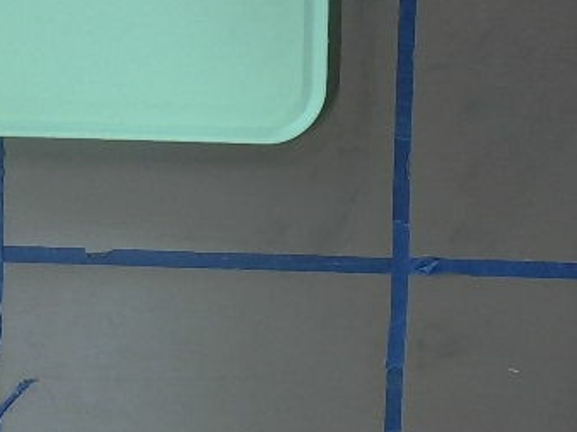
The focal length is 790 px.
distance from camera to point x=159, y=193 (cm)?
49
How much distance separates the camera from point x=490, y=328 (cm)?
48
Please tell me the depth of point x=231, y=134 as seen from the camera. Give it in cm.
48
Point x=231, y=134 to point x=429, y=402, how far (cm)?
20
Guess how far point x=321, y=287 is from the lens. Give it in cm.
48
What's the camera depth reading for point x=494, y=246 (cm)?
47
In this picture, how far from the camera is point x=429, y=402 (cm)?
48
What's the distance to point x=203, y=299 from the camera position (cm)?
49
